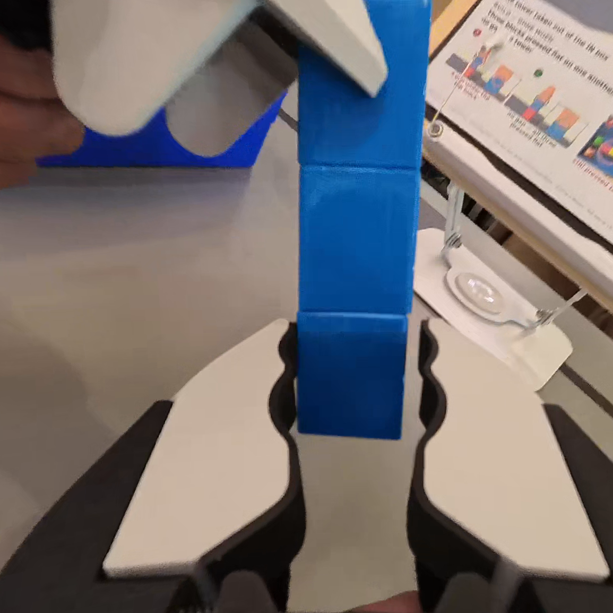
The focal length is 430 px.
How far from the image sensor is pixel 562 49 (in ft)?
1.078

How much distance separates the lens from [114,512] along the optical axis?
7.0 cm

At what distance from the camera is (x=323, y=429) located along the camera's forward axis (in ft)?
0.401

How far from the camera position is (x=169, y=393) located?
0.242 m

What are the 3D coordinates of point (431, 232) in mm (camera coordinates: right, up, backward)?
(163, 88, -536)

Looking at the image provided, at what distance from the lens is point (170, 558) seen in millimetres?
61

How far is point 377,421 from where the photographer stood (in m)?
0.120

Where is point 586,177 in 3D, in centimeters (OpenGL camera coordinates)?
(21.1, 9.3, -30.6)

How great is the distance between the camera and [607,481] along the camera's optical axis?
6.5 cm

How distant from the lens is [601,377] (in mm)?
436

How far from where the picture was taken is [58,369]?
23.2 cm
